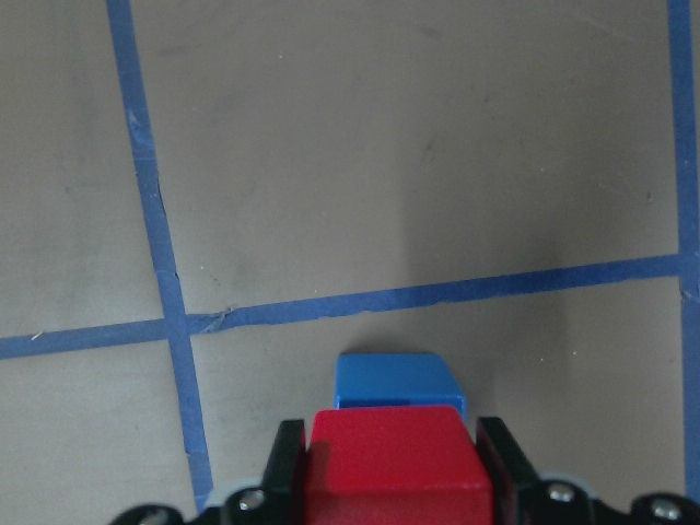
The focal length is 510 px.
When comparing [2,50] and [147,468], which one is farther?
[147,468]

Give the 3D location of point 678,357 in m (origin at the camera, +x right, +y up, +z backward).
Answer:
(0.152, -0.044, -0.237)

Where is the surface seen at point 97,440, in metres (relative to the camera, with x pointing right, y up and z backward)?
(-0.120, -0.084, -0.240)

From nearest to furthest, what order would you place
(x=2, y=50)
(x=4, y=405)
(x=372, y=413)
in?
(x=372, y=413)
(x=2, y=50)
(x=4, y=405)

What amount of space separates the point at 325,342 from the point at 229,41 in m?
0.138

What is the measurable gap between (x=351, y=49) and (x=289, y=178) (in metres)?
0.061

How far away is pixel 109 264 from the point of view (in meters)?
0.228

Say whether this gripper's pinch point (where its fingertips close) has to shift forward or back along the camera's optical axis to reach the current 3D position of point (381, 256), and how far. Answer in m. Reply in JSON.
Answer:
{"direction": "forward", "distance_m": 0.068}

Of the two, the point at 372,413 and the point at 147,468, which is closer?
the point at 372,413

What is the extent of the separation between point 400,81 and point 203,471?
0.201m

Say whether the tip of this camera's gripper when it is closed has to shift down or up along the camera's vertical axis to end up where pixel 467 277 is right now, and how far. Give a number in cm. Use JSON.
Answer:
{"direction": "up", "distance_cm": 5.1}

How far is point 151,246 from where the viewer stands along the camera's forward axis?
22.7cm

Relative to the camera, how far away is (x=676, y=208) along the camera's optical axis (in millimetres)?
227

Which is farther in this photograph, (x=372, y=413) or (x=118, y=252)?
(x=118, y=252)

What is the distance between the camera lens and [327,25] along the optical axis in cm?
21.5

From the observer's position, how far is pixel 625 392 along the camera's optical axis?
9.40 inches

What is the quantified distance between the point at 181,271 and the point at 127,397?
0.066 meters

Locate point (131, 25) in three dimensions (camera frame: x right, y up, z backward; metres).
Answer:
(-0.093, 0.100, -0.214)

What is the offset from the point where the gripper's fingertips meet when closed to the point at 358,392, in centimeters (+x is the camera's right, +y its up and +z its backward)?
(-1.0, 0.9, -3.3)

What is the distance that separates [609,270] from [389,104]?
0.124 meters

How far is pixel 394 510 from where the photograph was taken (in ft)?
0.425

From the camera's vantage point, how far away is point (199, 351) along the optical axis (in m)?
0.234

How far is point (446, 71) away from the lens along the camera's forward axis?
218mm

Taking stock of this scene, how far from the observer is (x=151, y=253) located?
227mm

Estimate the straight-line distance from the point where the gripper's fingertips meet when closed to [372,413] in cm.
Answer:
1.2

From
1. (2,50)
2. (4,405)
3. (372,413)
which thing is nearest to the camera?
(372,413)

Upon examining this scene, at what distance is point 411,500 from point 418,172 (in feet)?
0.453
